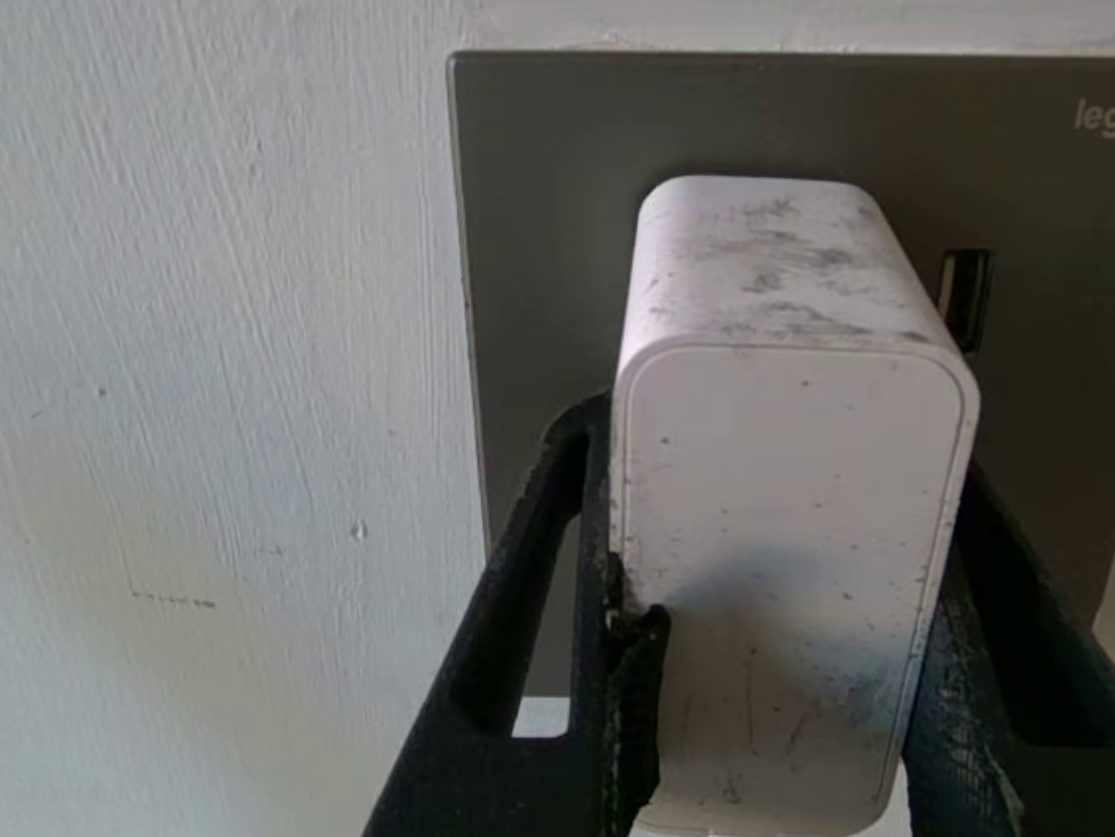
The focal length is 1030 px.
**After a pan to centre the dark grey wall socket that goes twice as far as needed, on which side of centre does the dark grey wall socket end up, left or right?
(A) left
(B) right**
(A) left

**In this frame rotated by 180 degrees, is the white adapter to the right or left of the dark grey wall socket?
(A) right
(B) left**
(A) right

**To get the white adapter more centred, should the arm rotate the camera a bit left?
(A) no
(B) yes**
(A) no

